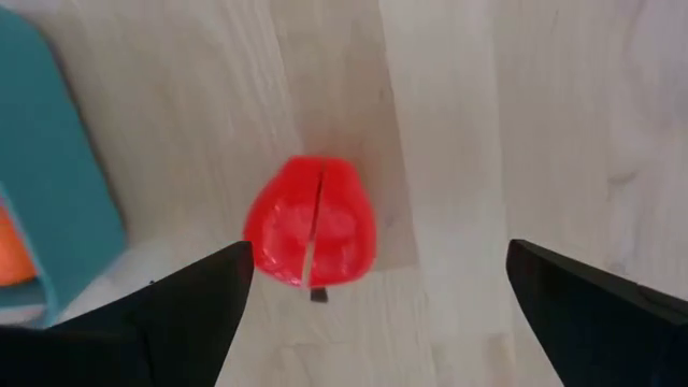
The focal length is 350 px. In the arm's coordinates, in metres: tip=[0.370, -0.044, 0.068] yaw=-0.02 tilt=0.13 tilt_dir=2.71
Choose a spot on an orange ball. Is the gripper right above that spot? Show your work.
Orange ball: at (17, 270)
Where the gripper would land: (383, 189)
Error right in the picture ≈ -0.182 m
Error up in the picture ≈ -0.039 m
Picture right, in the arm's axes = (cos(yaw), sin(yaw)) = (cos(-0.02), sin(-0.02)) = (1.000, -0.020)
Picture up, in the arm's axes = (-sin(yaw), cos(yaw)) = (0.020, 1.000)
Move = error right × picture right + error up × picture up = -0.182 × (1.000, -0.020) + (-0.039) × (0.020, 1.000) = (-0.183, -0.035) m
New position = tip + move = (0.370, -0.044) + (-0.183, -0.035) = (0.187, -0.079) m
Distance to move = √((-0.183)² + (-0.035)²) = 0.186 m
Lined up (within 0.02 m)? 0.186 ≥ 0.02, so no
